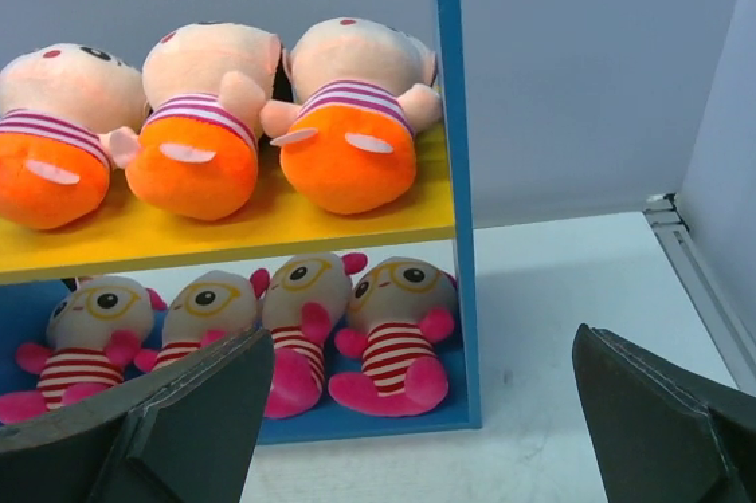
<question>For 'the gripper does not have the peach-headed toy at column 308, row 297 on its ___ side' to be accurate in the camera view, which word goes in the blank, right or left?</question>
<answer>right</answer>
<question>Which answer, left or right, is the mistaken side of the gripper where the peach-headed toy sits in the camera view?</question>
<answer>right</answer>
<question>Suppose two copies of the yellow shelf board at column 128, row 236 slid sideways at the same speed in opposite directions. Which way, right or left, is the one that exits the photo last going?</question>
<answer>right</answer>
